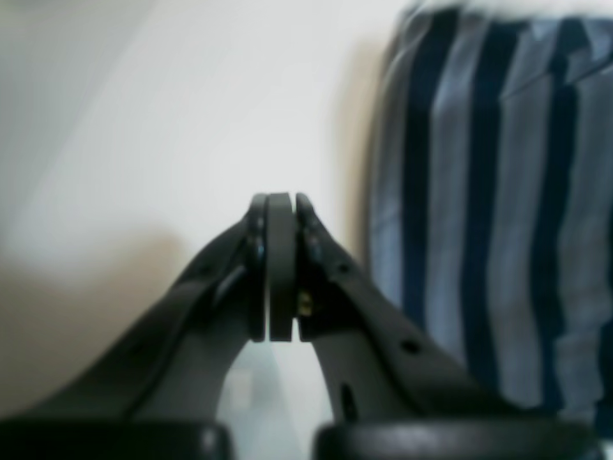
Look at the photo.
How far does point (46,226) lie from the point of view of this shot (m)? 0.211 m
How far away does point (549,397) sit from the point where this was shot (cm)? 15.9 cm
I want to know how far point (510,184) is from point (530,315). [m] 0.062 m
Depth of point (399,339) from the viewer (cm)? 6.6 cm
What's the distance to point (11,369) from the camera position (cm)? 19.4 cm
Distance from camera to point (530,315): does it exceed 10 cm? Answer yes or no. yes
